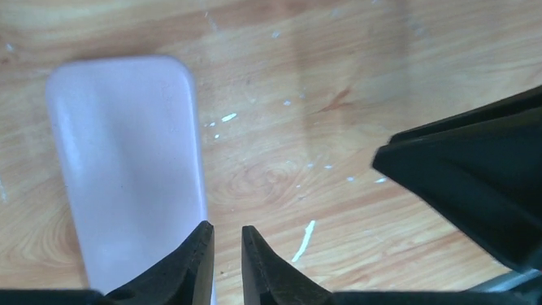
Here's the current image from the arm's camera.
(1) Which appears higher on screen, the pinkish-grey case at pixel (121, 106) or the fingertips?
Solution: The pinkish-grey case at pixel (121, 106)
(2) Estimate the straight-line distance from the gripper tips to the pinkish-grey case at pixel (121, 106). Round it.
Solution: Approximately 8 centimetres
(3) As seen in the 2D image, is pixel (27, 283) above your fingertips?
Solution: No
